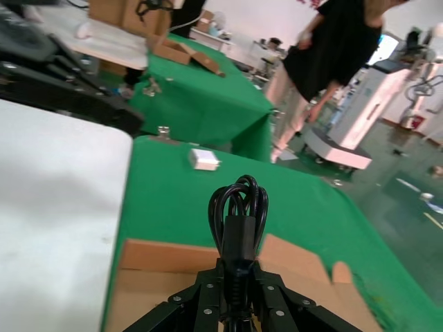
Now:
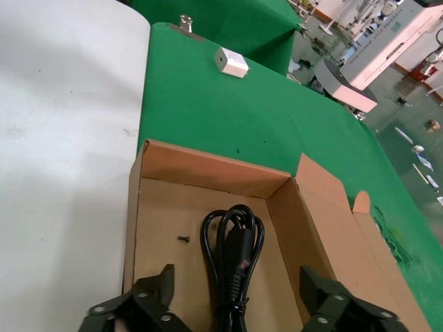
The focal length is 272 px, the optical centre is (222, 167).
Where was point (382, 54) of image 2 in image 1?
[362, 116]
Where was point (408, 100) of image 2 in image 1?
[404, 150]
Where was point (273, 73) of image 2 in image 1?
[245, 160]
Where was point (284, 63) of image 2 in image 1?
[265, 142]
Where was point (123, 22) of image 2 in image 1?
[109, 142]
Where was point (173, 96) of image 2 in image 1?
[149, 200]
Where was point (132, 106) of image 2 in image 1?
[111, 215]
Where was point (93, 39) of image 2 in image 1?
[82, 163]
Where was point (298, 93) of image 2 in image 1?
[270, 174]
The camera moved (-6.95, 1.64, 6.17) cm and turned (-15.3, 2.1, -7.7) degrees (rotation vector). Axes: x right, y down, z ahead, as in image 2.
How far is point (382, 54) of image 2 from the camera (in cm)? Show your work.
Same point in image 1: (362, 116)
Lens distortion: small
Without the rotation = (362, 116) rotated by (15.3, -2.1, 7.7) degrees = (371, 58)
Shift in x = 371 - 382 = -11 px
Pixels from centre = 371 - 222 = 149 px
Depth = (focal length * move right - pixels from centre * move ahead) / shift = (272 * (-6.95) - 149 * 6.17) / (-11) = (-1890.4 - 919.33) / (-11) = -2809.73 / (-11) = 255.4 cm
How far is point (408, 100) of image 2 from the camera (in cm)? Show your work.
Same point in image 1: (404, 150)
Lens distortion: small
Without the rotation = (404, 150) rotated by (15.3, -2.1, 7.7) degrees = (403, 101)
Shift in x = 403 - 408 = -5 px, too small to triangulate
Estimated depth: about 512.1 cm
